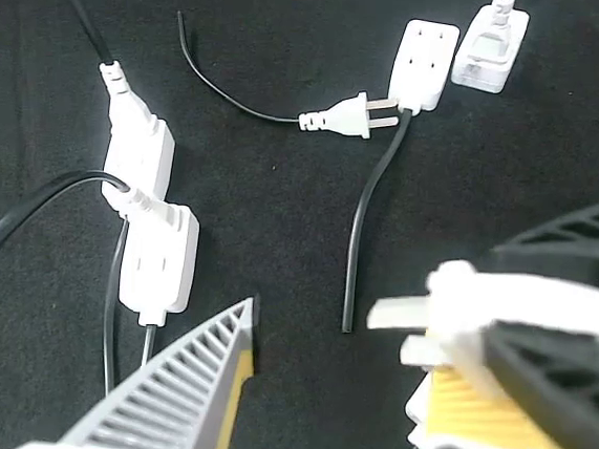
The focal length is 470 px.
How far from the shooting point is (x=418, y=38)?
0.281 meters

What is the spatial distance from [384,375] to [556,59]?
0.228m

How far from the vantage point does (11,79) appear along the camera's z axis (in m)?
0.329

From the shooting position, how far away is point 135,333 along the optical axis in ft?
0.742

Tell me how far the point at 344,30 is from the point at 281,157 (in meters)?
0.116

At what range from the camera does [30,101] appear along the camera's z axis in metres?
0.315

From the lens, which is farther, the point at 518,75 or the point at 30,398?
the point at 518,75

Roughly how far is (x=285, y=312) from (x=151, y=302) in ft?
0.206

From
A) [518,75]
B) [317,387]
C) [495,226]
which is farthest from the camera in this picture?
[518,75]

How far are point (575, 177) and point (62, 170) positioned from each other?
0.289 m

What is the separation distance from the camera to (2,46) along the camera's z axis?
347mm

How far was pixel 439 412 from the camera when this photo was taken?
0.295 feet

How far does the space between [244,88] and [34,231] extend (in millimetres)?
152

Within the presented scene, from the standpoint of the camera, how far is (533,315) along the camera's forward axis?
8.4 centimetres

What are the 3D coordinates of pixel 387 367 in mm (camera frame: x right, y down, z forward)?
(40, 64, 213)

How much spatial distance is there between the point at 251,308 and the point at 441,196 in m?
0.168

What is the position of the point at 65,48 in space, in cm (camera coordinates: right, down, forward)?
(-16.8, -12.6, 34.1)

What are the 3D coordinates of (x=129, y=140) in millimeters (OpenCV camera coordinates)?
(-92, -46, 256)

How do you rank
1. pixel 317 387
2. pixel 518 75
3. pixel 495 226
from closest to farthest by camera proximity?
pixel 317 387
pixel 495 226
pixel 518 75

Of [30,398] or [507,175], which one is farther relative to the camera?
[507,175]

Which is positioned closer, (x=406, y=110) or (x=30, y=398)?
(x=30, y=398)

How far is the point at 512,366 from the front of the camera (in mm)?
81

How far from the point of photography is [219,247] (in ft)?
0.810
